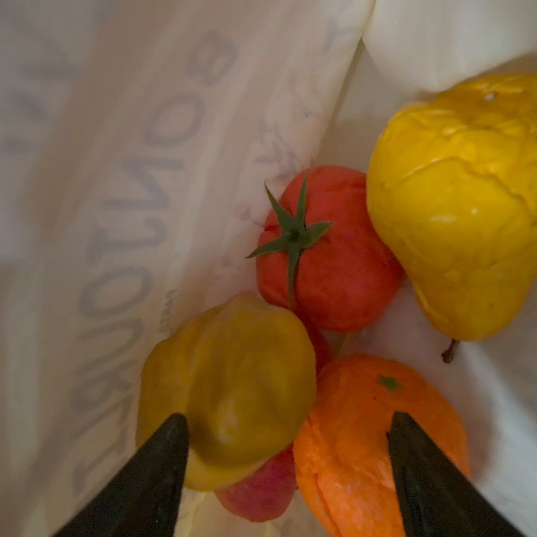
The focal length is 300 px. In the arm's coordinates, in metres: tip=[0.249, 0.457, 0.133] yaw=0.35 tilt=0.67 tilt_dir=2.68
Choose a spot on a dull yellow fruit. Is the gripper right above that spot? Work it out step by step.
Dull yellow fruit: pixel (234, 386)
Going straight down, the gripper lands at: (318, 395)
Offset right in the picture ≈ -0.021 m
Offset up in the picture ≈ 0.009 m
Picture right, in the arm's axes = (cos(yaw), sin(yaw)) = (cos(0.35), sin(0.35)) = (0.939, 0.343)
Picture up, in the arm's axes = (-sin(yaw), cos(yaw)) = (-0.343, 0.939)
Move = offset right × picture right + offset up × picture up = -0.021 × (0.939, 0.343) + 0.009 × (-0.343, 0.939) = (-0.023, 0.001) m
Goal = tip + move = (0.249, 0.457) + (-0.023, 0.001) = (0.226, 0.458) m
Length of the move = √((-0.023)² + 0.001²) = 0.023 m
Lined up (within 0.02 m)? 0.023 ≥ 0.02, so no
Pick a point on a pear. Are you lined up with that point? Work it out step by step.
Pear: pixel (490, 195)
Going straight down, the gripper lands at: (318, 395)
Offset right in the picture ≈ 0.056 m
Offset up in the picture ≈ 0.066 m
Picture right, in the arm's axes = (cos(yaw), sin(yaw)) = (cos(0.35), sin(0.35)) = (0.939, 0.343)
Picture up, in the arm's axes = (-sin(yaw), cos(yaw)) = (-0.343, 0.939)
Move = offset right × picture right + offset up × picture up = 0.056 × (0.939, 0.343) + 0.066 × (-0.343, 0.939) = (0.030, 0.081) m
Goal = tip + move = (0.249, 0.457) + (0.030, 0.081) = (0.279, 0.538) m
Length of the move = √(0.030² + 0.081²) = 0.086 m
Lined up (within 0.02 m)? 0.086 ≥ 0.02, so no
